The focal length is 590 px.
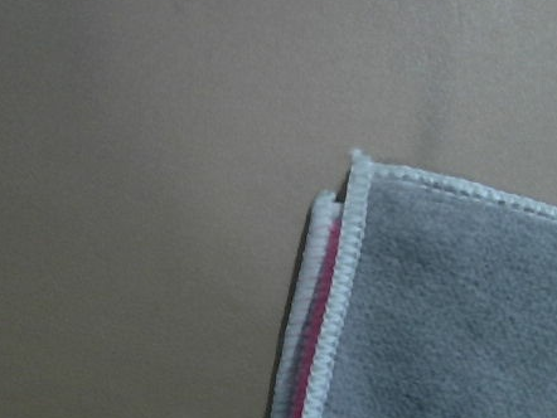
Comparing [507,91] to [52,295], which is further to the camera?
[507,91]

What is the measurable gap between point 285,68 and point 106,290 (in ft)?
0.262

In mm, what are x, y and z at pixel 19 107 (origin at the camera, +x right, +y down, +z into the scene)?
(-70, -27, 161)

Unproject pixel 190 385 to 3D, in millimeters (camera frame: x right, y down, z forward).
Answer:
(-24, 49, 160)

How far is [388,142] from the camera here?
0.172 m

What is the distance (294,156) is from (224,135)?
0.068 feet

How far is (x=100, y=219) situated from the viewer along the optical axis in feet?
0.528

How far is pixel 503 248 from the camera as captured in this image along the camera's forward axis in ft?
0.563

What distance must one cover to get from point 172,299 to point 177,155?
40 millimetres

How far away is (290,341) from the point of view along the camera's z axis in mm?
163

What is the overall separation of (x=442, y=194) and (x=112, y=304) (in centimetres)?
9.9

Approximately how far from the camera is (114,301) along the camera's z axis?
159mm

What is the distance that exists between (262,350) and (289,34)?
91 mm

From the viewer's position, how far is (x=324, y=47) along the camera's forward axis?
6.79 inches

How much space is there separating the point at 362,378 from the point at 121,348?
0.219 ft

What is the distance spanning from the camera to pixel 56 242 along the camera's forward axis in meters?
0.159

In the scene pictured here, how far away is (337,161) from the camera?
6.70 inches

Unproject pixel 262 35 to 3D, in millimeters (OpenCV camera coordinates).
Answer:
(-4, -50, 171)

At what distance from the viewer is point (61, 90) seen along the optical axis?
0.533 ft
